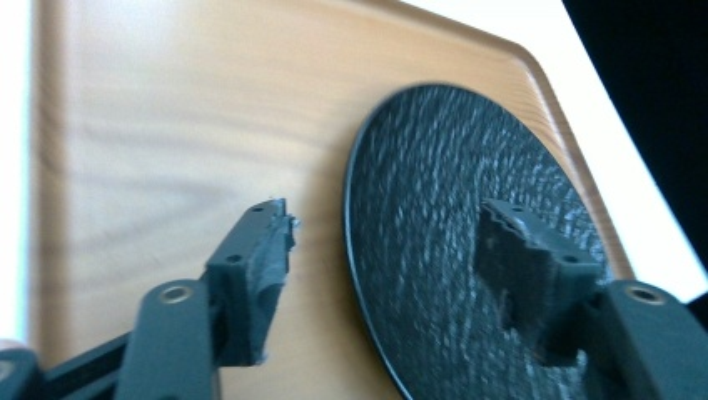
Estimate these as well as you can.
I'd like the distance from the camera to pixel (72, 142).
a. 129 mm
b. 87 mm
a. 129 mm
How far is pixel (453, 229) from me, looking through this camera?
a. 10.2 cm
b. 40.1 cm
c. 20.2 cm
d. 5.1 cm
c. 20.2 cm
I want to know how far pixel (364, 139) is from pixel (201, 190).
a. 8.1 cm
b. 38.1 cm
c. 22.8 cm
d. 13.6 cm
a. 8.1 cm
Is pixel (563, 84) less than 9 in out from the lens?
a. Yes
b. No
b. No
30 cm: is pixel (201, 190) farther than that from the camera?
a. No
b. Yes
a. No
